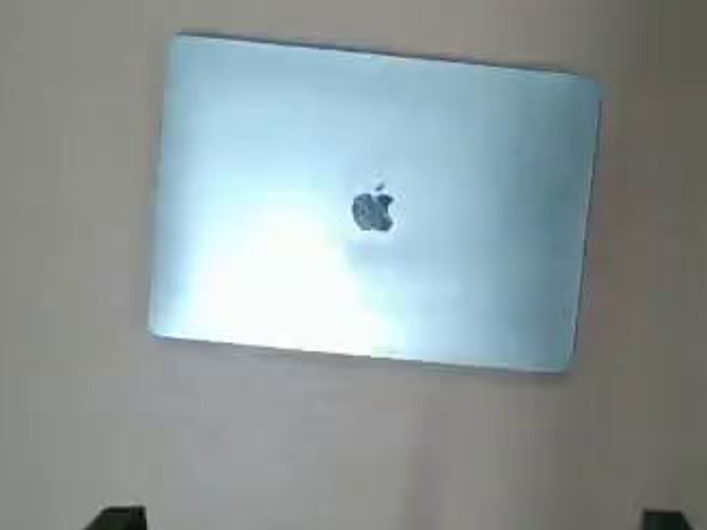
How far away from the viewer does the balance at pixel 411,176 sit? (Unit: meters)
I can't spot any balance.

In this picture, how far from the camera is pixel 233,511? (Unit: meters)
0.630 m

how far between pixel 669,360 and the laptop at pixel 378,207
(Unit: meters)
0.240 m

